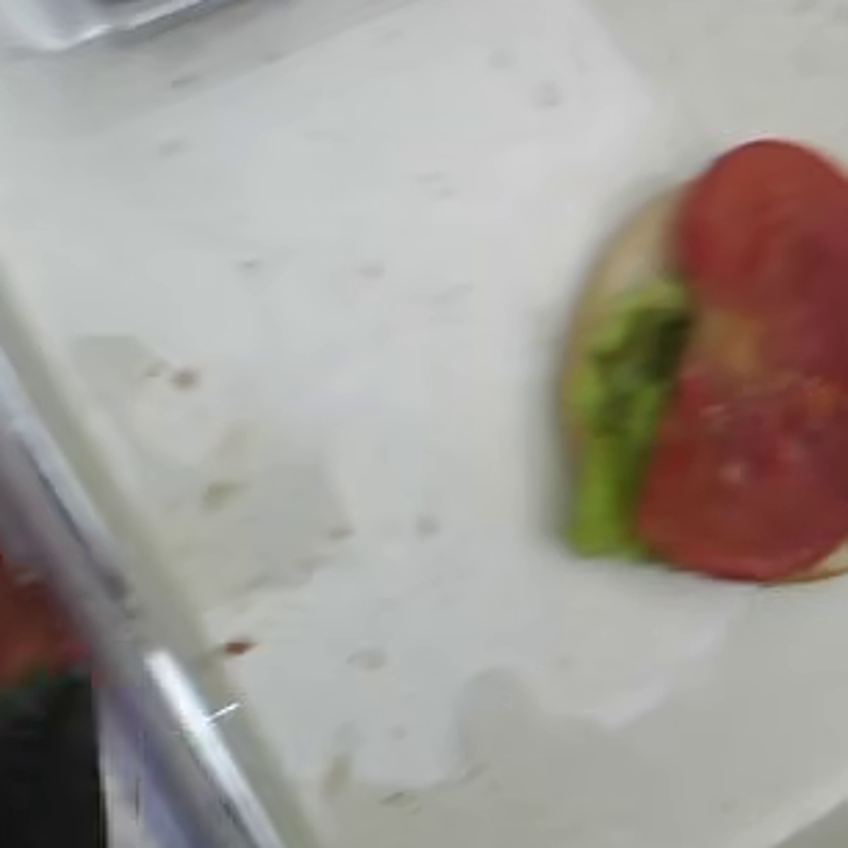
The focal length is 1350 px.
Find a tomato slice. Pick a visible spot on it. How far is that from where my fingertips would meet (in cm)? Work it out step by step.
Where the fingertips would meet: at (504, 759), depth ~ 12.1 cm
Tomato slice: at (782, 245), depth ~ 26.9 cm
Forward = object depth - fingertip depth = 26.9 - 12.1 = 14.8 cm
Right of the fingertips ~ 5.6 cm
Down from the fingertips ~ -6.8 cm
Distance = sqrt(forward**2 + right**2 + down**2) = sqrt(14.8**2 + 5.6**2 + (-6.8)**2) = 17.2 cm
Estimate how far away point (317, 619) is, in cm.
27.5
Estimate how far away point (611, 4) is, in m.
0.29
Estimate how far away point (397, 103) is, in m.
0.28
